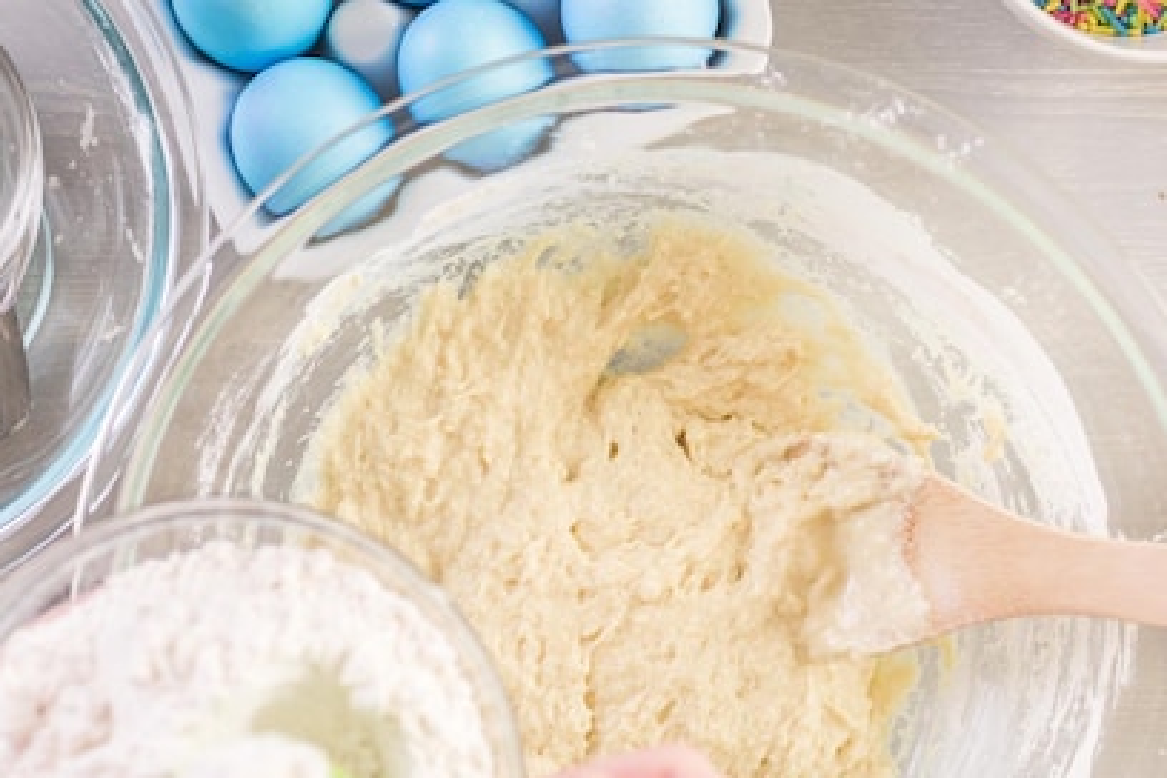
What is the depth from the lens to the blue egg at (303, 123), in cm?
76.2
